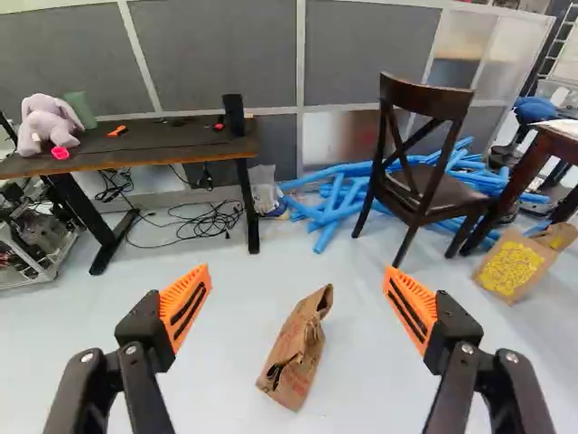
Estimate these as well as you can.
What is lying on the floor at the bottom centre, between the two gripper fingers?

It is a crumpled brown paper bag.

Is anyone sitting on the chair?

No, the chair is empty.

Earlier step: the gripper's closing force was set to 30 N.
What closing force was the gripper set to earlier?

30 N

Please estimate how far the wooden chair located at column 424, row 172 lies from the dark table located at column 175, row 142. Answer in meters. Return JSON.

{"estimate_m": 1.247}

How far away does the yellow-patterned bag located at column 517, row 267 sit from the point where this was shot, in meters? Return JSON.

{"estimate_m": 1.025}

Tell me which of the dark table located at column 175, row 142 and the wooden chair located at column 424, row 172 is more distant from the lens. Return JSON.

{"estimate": "wooden chair"}

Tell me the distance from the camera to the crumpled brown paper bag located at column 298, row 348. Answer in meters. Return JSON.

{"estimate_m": 0.640}

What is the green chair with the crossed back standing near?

The chair is dark brown, not green; it's by the blue tubes.

